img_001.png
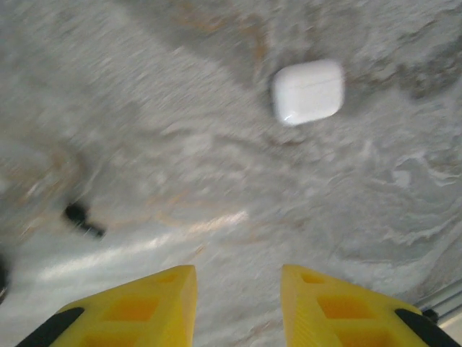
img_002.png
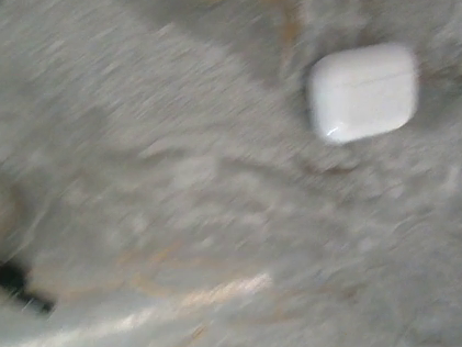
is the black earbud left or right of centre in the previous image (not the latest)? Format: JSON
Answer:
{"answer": "left"}
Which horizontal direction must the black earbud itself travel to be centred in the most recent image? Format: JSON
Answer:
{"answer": "right"}
